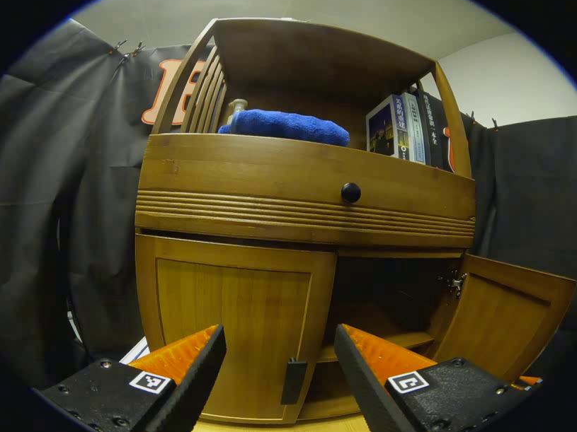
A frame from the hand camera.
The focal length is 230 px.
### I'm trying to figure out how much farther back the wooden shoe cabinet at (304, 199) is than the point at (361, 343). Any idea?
156 mm

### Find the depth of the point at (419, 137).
406 mm

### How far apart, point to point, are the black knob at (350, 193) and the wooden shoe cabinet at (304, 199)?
57 mm

